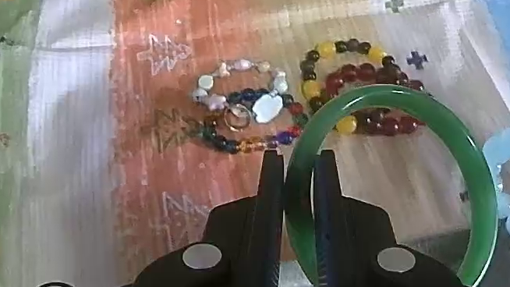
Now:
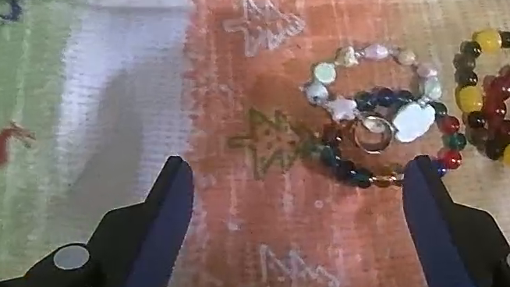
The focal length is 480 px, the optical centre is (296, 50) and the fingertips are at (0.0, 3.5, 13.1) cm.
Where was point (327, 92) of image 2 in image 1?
[206, 93]
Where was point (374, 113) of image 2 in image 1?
[239, 104]
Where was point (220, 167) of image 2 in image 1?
[135, 146]
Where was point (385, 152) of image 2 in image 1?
[248, 130]
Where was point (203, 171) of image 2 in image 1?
[123, 150]
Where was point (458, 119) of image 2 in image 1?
[302, 104]
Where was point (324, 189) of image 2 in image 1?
[206, 156]
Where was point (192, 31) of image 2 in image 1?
[114, 61]
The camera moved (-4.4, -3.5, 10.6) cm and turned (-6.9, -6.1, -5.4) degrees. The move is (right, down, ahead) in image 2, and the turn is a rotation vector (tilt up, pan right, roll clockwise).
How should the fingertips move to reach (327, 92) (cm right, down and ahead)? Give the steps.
Same point in image 1: (206, 93)
Lens distortion: small
With the camera's turn undone = (206, 93) rotated by (6.9, 6.1, 5.4) degrees = (257, 29)
Parallax in x = 257 − 327 = -70 px
Pixels from centre = 257 − 296 = -39 px
Depth = (focal length × move right − pixels from centre × move ahead) ÷ parallax = (480 × (-4.4) − (-39) × 10.6) ÷ (-70) = (-2112 − (-413.4)) ÷ (-70) = -1698.6 ÷ (-70) = 24.3 cm
Right of the camera = (x − centre x) × depth ÷ focal length = (327 − 296) × 24.3 ÷ 480 = 1.6 cm
Down from the camera = (y − centre y) × depth ÷ focal length = (92 − 50) × 24.3 ÷ 480 = 2.1 cm
From the fingertips = (right, down, depth) − fingertips = (1.6, 2.1, 24.3) − (0.0, 3.5, 13.1) = (1.6, -1.4, 11.2) cm
Is that point where the fingertips would close? no
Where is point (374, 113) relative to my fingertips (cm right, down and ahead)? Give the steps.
Same point in image 1: (239, 104)
Lens distortion: small
With the camera's turn undone = (239, 104) rotated by (6.9, 6.1, 5.4) degrees = (288, 43)
Parallax in x = 288 − 374 = -86 px
Pixels from centre = 288 − 296 = -8 px
Depth = (focal length × move right − pixels from centre × move ahead) ÷ parallax = (480 × (-4.4) − (-8) × 10.6) ÷ (-86) = (-2112 − (-84.8)) ÷ (-86) = -2027.2 ÷ (-86) = 23.6 cm
Right of the camera = (x − centre x) × depth ÷ focal length = (374 − 296) × 23.6 ÷ 480 = 3.8 cm
Down from the camera = (y − centre y) × depth ÷ focal length = (113 − 50) × 23.6 ÷ 480 = 3.1 cm
From the fingertips = (right, down, depth) − fingertips = (3.8, 3.1, 23.6) − (0.0, 3.5, 13.1) = (3.8, -0.4, 10.5) cm
Is that point where the fingertips would close? no
